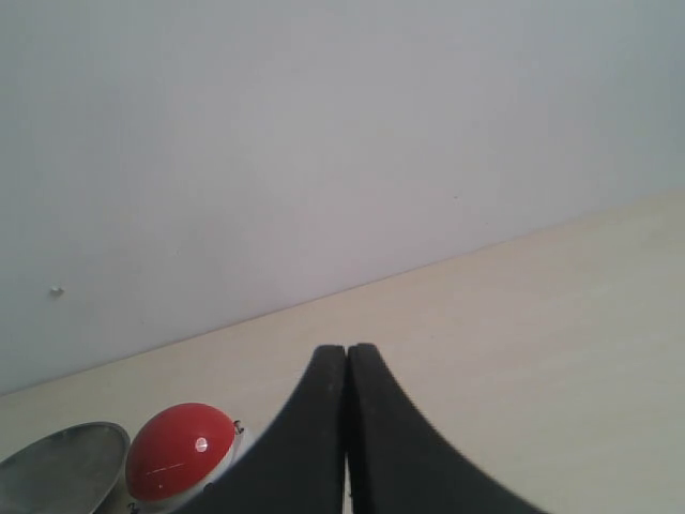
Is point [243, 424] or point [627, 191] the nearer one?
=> point [243, 424]
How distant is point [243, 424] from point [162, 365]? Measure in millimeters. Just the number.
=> 228
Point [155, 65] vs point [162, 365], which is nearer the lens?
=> point [155, 65]
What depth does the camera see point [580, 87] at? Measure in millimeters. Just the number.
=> 611
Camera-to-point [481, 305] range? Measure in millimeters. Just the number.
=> 563
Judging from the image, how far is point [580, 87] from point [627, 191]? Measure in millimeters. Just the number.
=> 149
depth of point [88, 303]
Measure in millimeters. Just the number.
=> 723
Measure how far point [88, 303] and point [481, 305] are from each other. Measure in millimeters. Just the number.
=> 518
